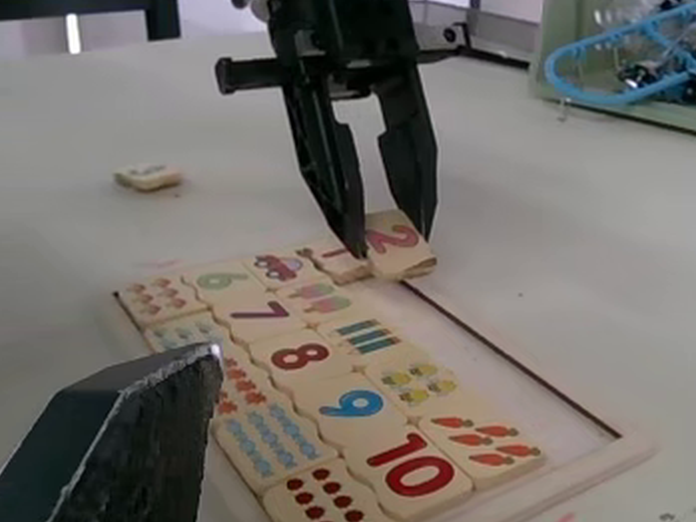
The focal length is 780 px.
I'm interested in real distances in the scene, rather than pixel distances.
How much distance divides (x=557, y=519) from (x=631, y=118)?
455 mm

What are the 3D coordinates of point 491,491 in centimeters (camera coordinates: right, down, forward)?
(4.3, 6.9, 22.8)

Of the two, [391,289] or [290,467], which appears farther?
[391,289]

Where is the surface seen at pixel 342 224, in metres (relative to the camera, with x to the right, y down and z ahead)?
(-0.003, -0.016, 0.344)

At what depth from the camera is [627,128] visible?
57.6 centimetres

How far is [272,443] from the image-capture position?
0.244m

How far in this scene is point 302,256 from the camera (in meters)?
0.368

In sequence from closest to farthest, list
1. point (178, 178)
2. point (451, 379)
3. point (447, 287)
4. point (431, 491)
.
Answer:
1. point (431, 491)
2. point (451, 379)
3. point (447, 287)
4. point (178, 178)

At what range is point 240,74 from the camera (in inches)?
13.33

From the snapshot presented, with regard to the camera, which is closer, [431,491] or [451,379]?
[431,491]

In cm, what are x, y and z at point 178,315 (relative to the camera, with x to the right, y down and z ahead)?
(-6.8, 2.2, 31.9)

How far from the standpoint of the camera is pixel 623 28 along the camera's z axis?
25.05 inches

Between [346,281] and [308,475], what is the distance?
0.132 meters

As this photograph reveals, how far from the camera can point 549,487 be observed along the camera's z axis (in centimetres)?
22.8

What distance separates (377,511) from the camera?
0.216 m

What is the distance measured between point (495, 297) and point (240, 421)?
0.137 meters

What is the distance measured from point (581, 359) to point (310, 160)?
0.143 metres

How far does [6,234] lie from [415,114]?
8.52 inches

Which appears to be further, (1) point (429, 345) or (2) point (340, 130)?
(2) point (340, 130)

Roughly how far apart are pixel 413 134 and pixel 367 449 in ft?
0.522

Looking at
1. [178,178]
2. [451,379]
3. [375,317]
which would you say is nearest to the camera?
[451,379]

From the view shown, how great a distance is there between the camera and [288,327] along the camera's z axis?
30.9 cm

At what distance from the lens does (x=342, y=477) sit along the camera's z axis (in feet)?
0.750
